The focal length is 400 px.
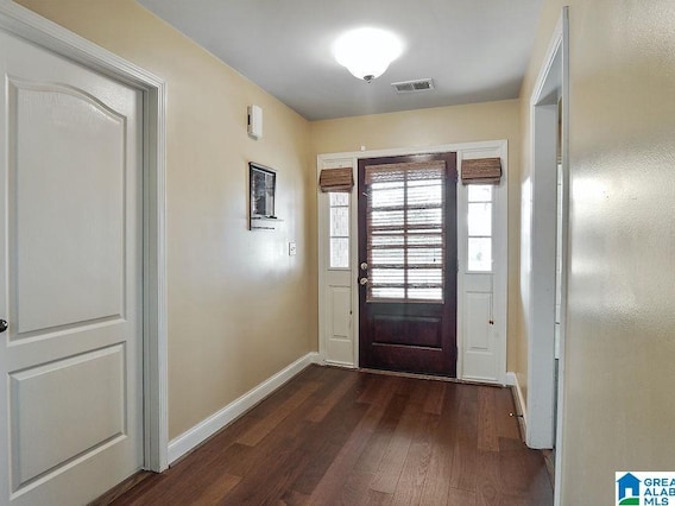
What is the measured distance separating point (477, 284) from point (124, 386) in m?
2.91

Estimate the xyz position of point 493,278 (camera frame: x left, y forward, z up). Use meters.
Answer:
(-1.40, 3.60, -0.23)

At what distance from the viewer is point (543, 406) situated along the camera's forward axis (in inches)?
96.4

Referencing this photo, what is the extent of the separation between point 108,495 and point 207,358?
2.88 ft

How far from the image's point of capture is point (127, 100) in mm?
2093

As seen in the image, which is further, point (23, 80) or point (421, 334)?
point (421, 334)

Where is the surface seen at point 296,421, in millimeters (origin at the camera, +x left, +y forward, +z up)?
(299, 2843, -1211)

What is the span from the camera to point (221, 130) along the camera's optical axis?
8.97 feet

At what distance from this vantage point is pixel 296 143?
388 centimetres

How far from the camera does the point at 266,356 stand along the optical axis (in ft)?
10.9

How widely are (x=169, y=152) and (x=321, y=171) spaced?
78.9 inches

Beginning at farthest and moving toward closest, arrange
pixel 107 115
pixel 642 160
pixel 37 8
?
pixel 107 115 → pixel 37 8 → pixel 642 160

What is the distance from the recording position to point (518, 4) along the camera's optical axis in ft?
6.98

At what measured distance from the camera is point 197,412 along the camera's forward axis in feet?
8.19

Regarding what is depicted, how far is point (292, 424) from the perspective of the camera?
279 centimetres

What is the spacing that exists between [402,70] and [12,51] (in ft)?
7.60

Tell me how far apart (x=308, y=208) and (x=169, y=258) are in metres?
2.04

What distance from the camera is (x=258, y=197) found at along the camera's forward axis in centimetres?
318

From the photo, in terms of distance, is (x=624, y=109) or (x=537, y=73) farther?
(x=537, y=73)

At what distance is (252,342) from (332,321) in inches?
46.9

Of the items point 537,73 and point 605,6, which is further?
point 537,73

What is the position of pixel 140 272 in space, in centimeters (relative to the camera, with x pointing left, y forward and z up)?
(111, 218, -11)

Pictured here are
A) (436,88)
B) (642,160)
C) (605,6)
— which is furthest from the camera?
(436,88)
